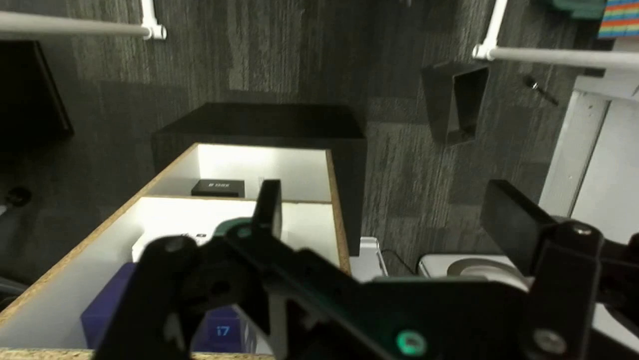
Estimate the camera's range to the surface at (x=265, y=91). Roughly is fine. 52 in
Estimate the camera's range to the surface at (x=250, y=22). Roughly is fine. 49 in
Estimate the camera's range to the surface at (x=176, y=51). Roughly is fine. 50 in
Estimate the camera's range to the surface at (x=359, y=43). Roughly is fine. 50 in
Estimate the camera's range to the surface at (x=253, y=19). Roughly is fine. 49 in
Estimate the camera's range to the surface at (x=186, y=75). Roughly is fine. 51 in
